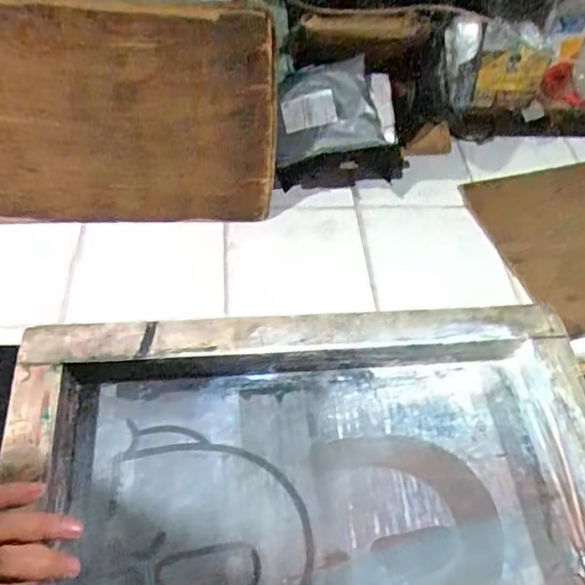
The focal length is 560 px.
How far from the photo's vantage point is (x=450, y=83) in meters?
1.56

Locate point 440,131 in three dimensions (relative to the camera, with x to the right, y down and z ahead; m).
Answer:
(0.440, -0.477, 1.667)

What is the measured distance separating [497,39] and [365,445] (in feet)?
4.95

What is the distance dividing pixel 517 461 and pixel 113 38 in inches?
45.03

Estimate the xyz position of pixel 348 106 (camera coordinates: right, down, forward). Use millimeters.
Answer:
(165, -548, 1656)

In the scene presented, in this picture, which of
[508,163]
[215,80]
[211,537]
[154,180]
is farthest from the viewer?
[508,163]

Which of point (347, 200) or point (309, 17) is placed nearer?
point (309, 17)

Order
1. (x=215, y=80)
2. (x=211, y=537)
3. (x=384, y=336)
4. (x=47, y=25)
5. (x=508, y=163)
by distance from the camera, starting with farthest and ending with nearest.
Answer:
(x=508, y=163) → (x=215, y=80) → (x=47, y=25) → (x=384, y=336) → (x=211, y=537)

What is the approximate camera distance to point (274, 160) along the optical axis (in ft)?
4.84

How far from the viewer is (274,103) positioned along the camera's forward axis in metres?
1.39

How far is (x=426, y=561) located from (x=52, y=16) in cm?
120.6

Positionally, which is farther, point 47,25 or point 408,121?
point 408,121

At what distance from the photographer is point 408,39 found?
1522 millimetres

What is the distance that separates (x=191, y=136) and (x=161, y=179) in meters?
0.17

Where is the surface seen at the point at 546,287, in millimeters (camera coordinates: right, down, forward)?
(688, -15, 1521)

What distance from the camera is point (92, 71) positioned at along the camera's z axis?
4.241ft

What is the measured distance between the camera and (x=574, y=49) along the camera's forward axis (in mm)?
1685

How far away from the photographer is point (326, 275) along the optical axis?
5.531ft

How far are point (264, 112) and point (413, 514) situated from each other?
1123mm

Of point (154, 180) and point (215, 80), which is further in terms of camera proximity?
point (154, 180)

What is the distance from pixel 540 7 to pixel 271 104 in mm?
862

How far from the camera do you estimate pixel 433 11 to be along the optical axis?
1.45m

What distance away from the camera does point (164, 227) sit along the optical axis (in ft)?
5.48
